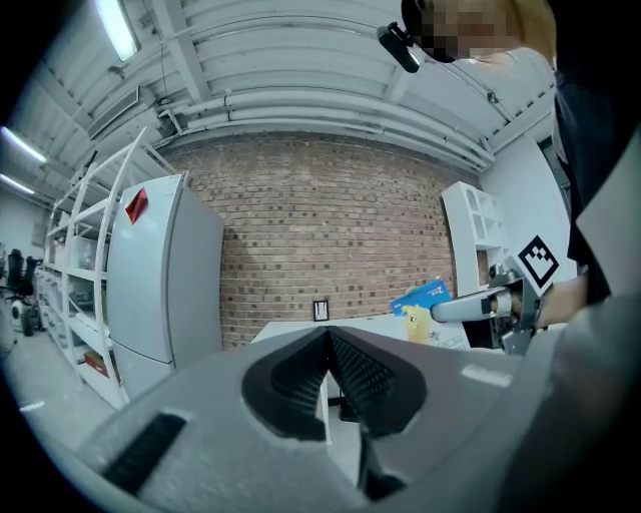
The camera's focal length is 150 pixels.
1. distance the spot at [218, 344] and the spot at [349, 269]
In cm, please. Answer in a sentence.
The distance is about 110.5 cm.
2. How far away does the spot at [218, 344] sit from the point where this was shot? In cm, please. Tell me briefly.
Approximately 82.8 cm.
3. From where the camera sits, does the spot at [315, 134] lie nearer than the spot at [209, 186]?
No
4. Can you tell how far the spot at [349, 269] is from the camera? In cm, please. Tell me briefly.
Somewhere near 115.4 cm.
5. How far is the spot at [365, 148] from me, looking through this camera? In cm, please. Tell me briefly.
Maybe 138.5 cm.
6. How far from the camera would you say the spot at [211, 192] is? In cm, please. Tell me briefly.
Roughly 109.8 cm.
